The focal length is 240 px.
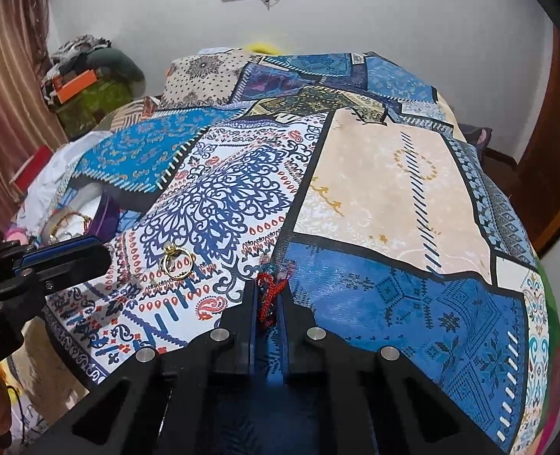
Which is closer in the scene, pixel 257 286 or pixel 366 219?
pixel 257 286

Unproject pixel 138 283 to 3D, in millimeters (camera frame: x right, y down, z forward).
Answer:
(-88, 35, 127)

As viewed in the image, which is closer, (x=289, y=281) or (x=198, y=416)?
(x=198, y=416)

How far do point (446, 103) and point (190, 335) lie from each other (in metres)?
0.751

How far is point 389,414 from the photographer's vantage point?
47mm

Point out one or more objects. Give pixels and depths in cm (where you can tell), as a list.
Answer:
- red thread bracelet (269, 299)
- patchwork cloth (385, 191): 18.8 cm

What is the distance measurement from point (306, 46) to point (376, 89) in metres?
0.909

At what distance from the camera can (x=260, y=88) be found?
1.775 ft

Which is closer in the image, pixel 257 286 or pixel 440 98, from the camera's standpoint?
pixel 257 286

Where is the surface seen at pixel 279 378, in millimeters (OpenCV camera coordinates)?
(1, 62, 84)

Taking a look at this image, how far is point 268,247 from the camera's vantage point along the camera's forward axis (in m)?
0.138

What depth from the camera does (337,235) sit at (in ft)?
0.465

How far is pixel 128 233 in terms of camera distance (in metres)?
0.154

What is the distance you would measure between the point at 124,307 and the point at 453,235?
0.242 metres

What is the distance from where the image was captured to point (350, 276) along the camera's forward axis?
0.401 feet

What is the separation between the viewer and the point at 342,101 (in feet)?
1.269

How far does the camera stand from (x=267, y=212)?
0.513ft

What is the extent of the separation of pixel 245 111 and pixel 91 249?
0.369 metres
